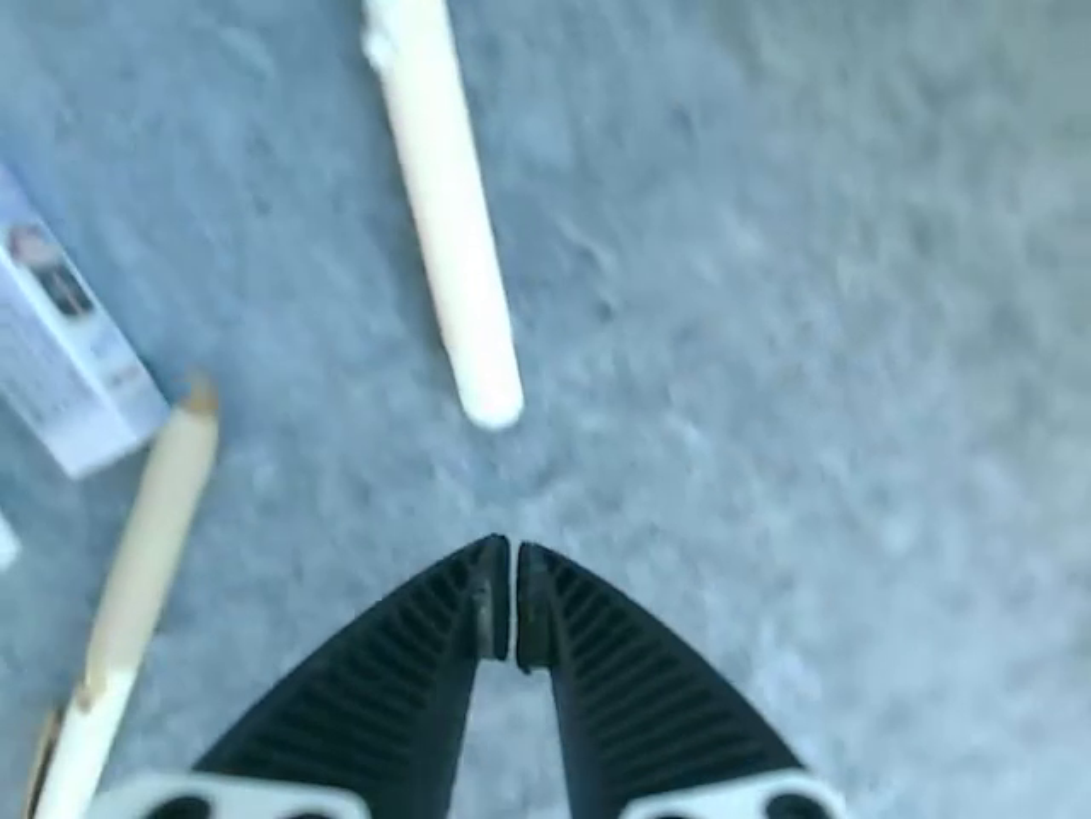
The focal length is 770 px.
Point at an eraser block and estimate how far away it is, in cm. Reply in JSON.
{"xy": [62, 367], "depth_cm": 13.0}
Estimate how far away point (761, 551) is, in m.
0.159
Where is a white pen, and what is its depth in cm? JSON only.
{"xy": [447, 220], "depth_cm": 12.7}
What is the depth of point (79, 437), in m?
0.134
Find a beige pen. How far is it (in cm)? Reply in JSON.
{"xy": [147, 548], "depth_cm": 15.0}
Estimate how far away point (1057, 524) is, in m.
0.156
